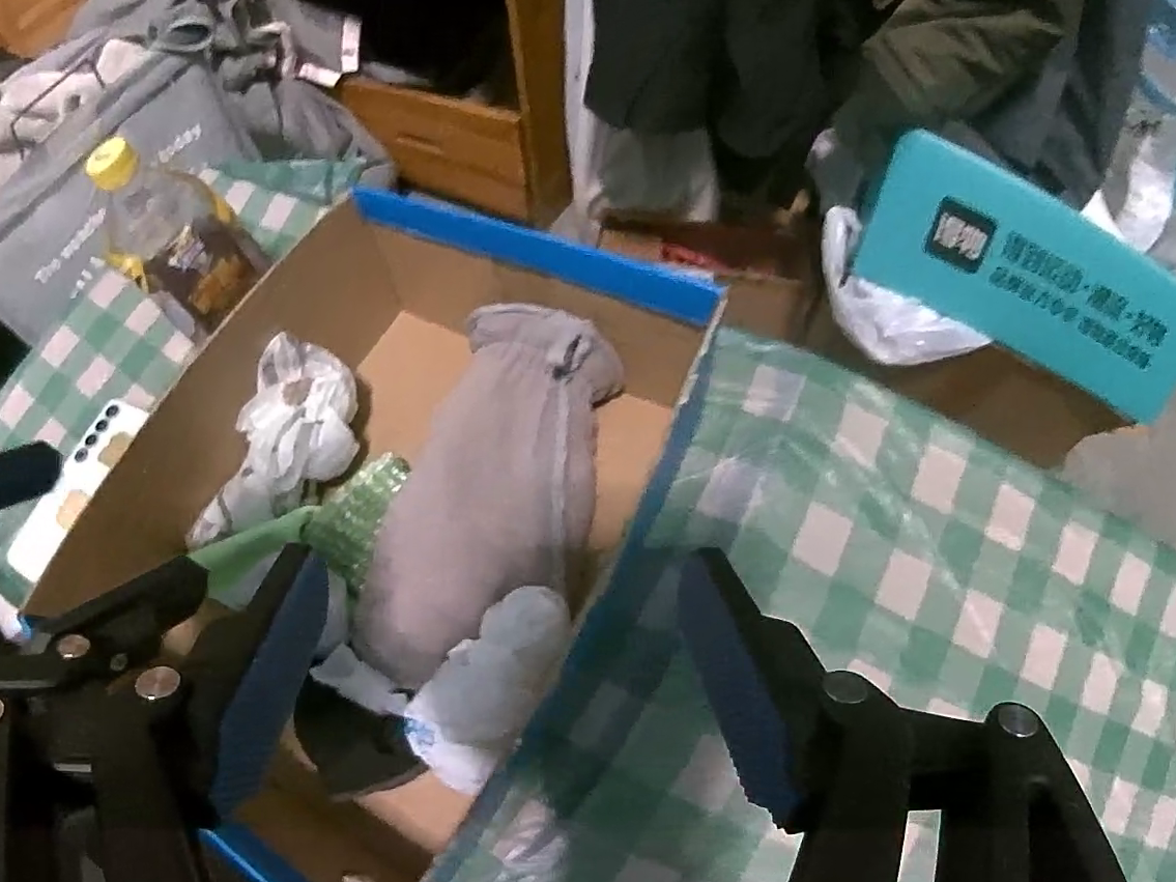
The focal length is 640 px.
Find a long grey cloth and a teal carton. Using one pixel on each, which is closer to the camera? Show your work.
Long grey cloth: at (490, 510), depth ≈ 30.4 cm
Teal carton: at (956, 233), depth ≈ 38.9 cm
Comparison: 30.4 < 38.9
Answer: long grey cloth
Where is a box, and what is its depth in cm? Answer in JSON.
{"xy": [386, 280], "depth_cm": 41.4}
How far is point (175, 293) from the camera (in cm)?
34.4
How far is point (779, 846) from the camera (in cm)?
23.5
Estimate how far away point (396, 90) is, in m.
0.872
